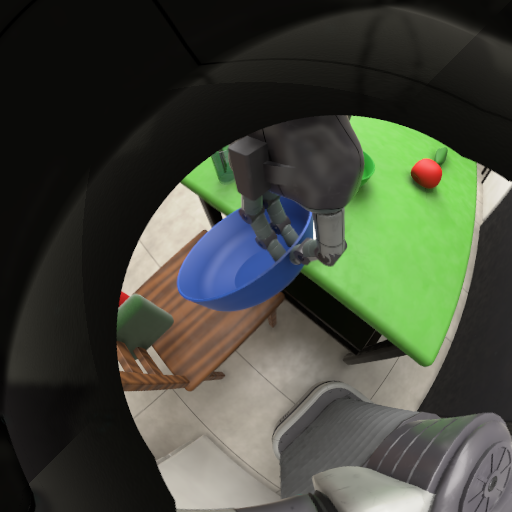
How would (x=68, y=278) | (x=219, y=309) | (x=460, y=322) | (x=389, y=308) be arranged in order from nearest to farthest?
(x=68, y=278), (x=219, y=309), (x=389, y=308), (x=460, y=322)

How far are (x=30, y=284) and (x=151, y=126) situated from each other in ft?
0.125

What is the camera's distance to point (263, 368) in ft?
3.651

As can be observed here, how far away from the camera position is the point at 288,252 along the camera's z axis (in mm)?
215

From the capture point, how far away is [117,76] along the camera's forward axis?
0.022 metres

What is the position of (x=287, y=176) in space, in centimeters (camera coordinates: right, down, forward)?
(1.6, -4.0, 10.5)

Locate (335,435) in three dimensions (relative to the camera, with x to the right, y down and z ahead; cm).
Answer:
(23.2, 52.4, 46.8)

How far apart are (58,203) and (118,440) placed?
39 mm

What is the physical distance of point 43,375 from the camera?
0.72 inches

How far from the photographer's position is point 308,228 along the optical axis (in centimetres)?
23.5

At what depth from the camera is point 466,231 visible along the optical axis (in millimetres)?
510

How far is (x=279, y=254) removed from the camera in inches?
8.52

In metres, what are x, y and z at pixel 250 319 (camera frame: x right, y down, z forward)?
(-0.019, 0.221, 0.751)

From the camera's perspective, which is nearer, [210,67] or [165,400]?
[210,67]

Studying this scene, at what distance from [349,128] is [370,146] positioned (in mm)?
870

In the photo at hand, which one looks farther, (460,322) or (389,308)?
(460,322)

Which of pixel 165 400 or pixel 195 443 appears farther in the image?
pixel 165 400

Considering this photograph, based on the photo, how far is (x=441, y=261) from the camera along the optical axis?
475 millimetres

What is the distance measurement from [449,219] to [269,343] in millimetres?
1060

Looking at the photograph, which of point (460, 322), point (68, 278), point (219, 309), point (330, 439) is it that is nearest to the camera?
point (68, 278)

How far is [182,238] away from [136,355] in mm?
1173

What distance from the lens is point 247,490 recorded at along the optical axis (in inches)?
24.54

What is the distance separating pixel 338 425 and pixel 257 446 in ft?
2.158
